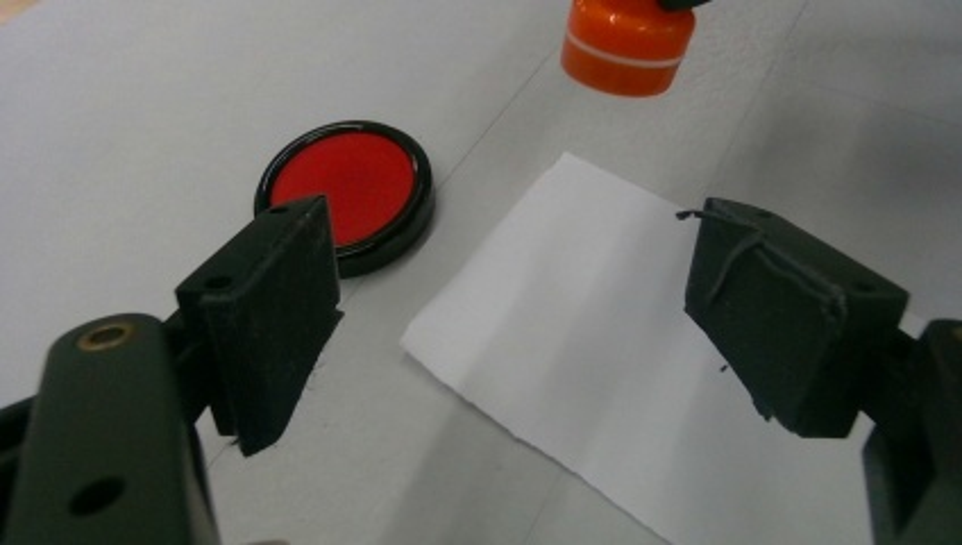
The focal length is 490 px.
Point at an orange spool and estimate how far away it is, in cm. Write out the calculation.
Location: (627, 39)
Edges: (563, 47), (686, 47)
Span in the image = 686 - 563 = 123 px
Real span ≈ 2.4 cm
Depth = focal length * real span / span in the image = 490 * 2.4 / 123 = 9.6 cm
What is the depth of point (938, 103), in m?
0.202
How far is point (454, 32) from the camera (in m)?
0.250
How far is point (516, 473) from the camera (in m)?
0.144
